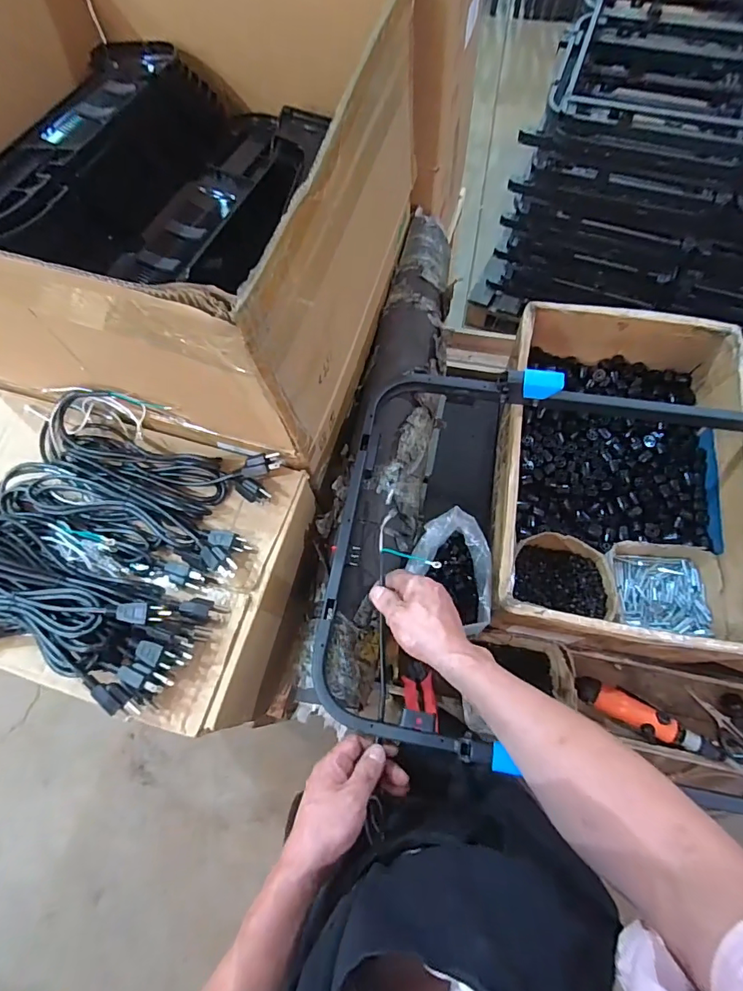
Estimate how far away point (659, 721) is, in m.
0.715
